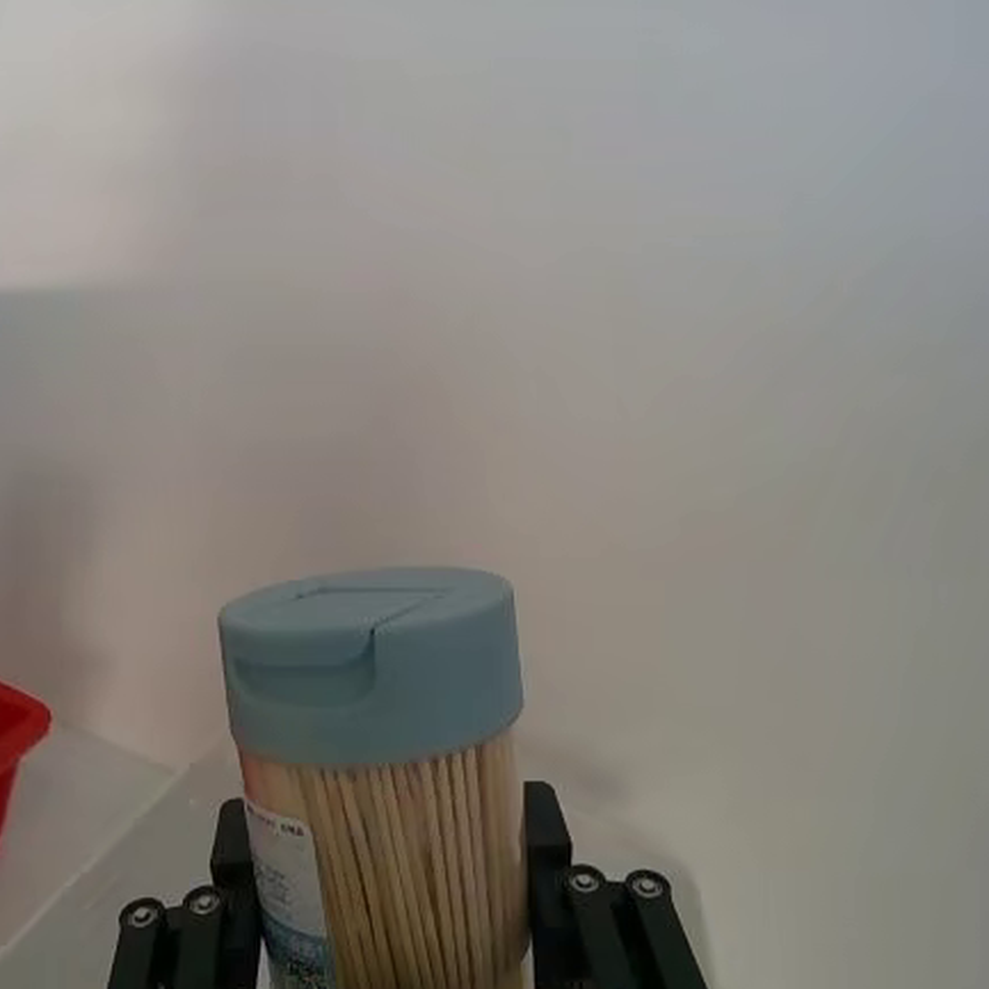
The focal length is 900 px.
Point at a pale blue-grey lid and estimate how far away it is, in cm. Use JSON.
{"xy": [368, 668], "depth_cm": 12.8}
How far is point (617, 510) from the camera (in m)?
0.417
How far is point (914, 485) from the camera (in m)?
0.380
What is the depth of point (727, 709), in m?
0.429
